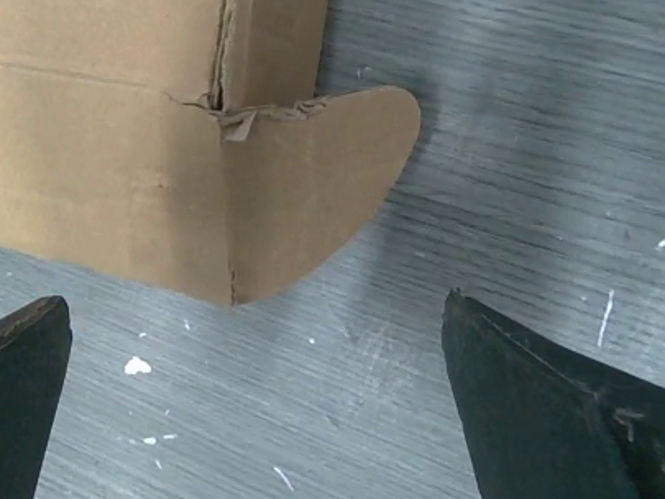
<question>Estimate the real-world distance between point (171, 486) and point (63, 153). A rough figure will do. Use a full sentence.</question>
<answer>The straight-line distance between point (171, 486) and point (63, 153) is 14 cm.</answer>
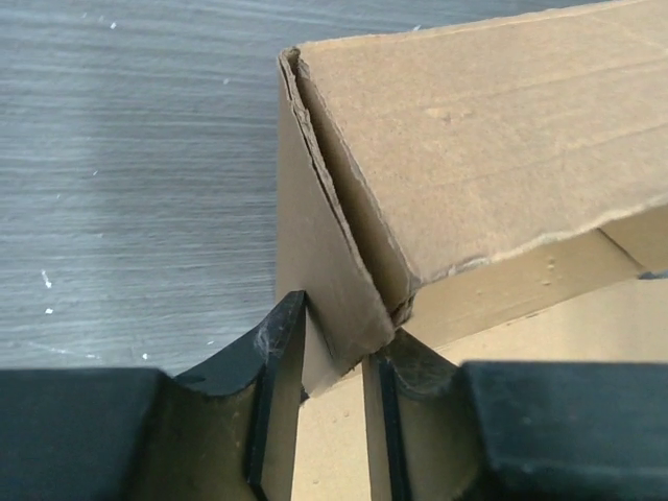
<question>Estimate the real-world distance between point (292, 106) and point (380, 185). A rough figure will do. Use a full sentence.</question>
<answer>The straight-line distance between point (292, 106) and point (380, 185) is 3 cm.</answer>
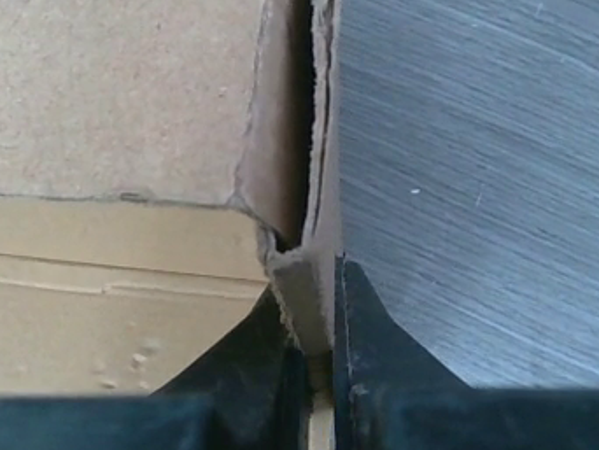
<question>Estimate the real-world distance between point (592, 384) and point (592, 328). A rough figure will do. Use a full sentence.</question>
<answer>The straight-line distance between point (592, 384) and point (592, 328) is 2 cm.</answer>
